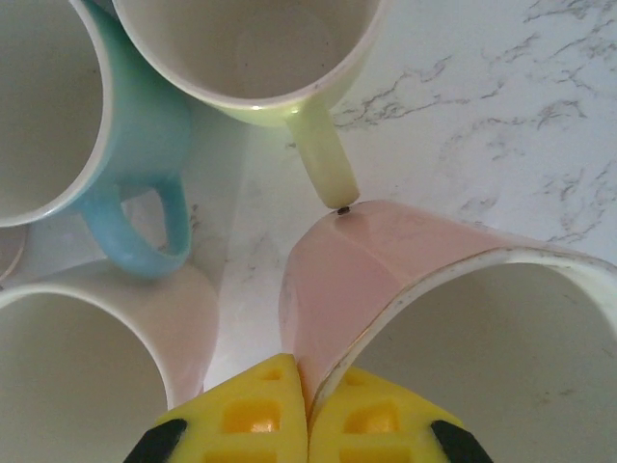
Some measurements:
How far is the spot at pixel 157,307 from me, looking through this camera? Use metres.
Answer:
0.140 metres or so.
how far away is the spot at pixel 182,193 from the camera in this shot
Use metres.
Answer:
It's about 0.187 metres away.
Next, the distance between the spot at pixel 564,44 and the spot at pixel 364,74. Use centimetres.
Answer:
Looks like 10.5 centimetres.
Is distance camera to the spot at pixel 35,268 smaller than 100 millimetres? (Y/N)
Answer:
N
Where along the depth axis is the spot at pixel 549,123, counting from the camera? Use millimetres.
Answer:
Approximately 204 millimetres.
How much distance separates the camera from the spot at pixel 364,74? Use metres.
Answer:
That's 0.204 metres.
